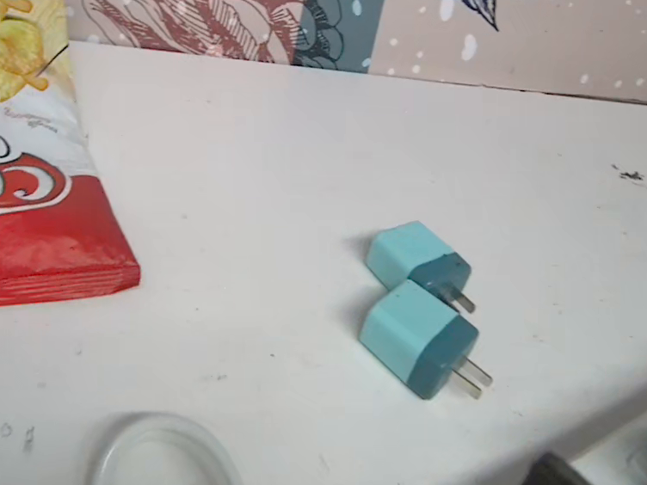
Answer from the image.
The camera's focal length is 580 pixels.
- Report the depth value at the surface at x=599, y=455. Reply in plain English.
- 283 mm.
- From this vantage point, how far off is the surface at x=540, y=482? Reply in plain English.
- About 102 mm from the camera.
- Check: the surface at x=101, y=252 nearer than 100 mm to camera?
- no
- What's the camera depth reading for the surface at x=523, y=356? Reply in plain English.
- Somewhere near 359 mm.
- Checking: how far is the surface at x=33, y=273 from my camera right now? Reply in plain English.
- Maybe 272 mm.
- In this picture, how far from the camera is the surface at x=349, y=279? Reply in plain English.
- Close to 363 mm.
- Give me the range from the camera to the surface at x=3, y=466. Reply in plain English.
- It's roughly 225 mm from the lens.
- I want to know how far the surface at x=349, y=279 is from the surface at x=540, y=482. Reply in plain English.
- The distance is about 262 mm.
